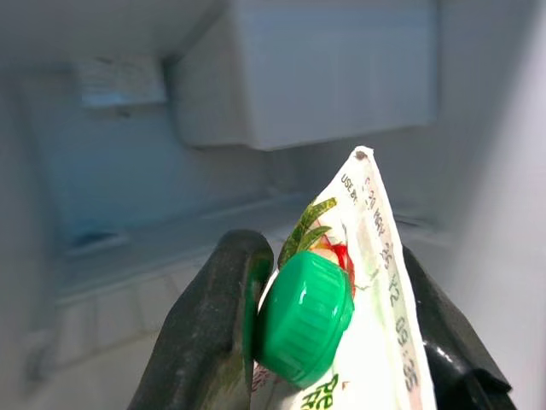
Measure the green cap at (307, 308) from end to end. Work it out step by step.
Real span ≈ 2.6 cm
Edge pixels: (279, 375), (328, 260)
Span in the image = √((328 − 279)² + (375 − 260)²) = 125 px
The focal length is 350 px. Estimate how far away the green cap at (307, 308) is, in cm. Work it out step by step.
Depth = focal length × real span ÷ span in the image = 350 × 2.6 ÷ 125 = 7.3 cm
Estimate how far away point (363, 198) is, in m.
0.08
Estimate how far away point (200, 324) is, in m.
0.06
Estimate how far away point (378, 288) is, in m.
0.07
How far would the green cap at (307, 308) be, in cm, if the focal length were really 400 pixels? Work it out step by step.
Depth = focal length × real span ÷ span in the image = 400 × 2.6 ÷ 125 = 8.3 cm
